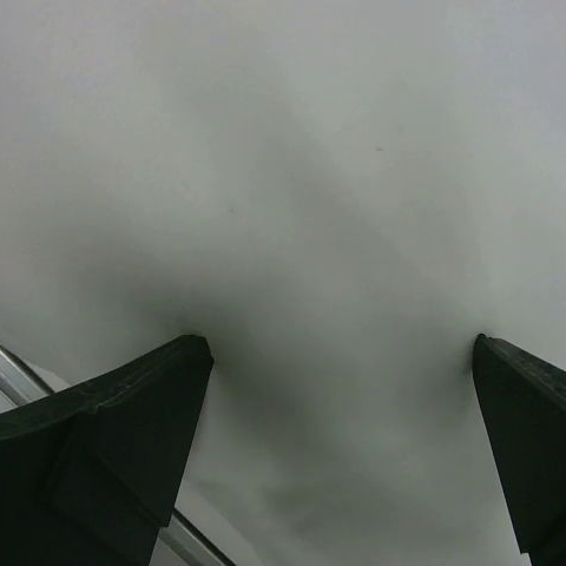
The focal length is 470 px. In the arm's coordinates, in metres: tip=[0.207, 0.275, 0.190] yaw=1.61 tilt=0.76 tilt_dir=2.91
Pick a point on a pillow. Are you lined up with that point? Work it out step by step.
Pillow: pixel (342, 212)
Spot straight below the gripper: (333, 345)
Error right in the picture ≈ 0.001 m
Error up in the picture ≈ 0.042 m
Picture right, in the arm's axes = (cos(yaw), sin(yaw)) = (cos(1.61), sin(1.61)) = (-0.039, 0.999)
Picture up, in the arm's axes = (-sin(yaw), cos(yaw)) = (-0.999, -0.039)
Move = error right * picture right + error up * picture up = 0.001 * (-0.039, 0.999) + 0.042 * (-0.999, -0.039) = (-0.042, -0.001) m
Goal = tip + move = (0.207, 0.275) + (-0.042, -0.001) = (0.165, 0.274) m
Distance to move = sqrt((-0.042)^2 + (-0.001)^2) = 0.042 m
Lined up (within 0.02 m)? 0.042 >= 0.02, so no
